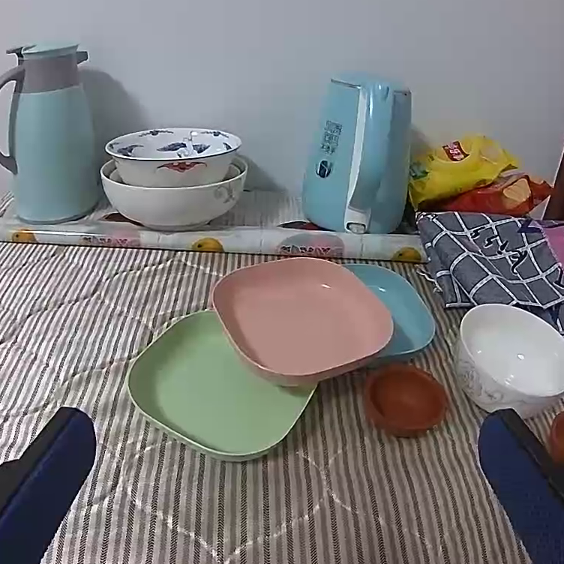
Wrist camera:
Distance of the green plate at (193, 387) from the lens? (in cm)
38.0

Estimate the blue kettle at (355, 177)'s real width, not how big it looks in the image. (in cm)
12.7

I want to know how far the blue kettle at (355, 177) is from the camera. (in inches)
21.4

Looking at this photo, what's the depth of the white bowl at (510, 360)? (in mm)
420

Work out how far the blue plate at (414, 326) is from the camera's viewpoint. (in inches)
18.0

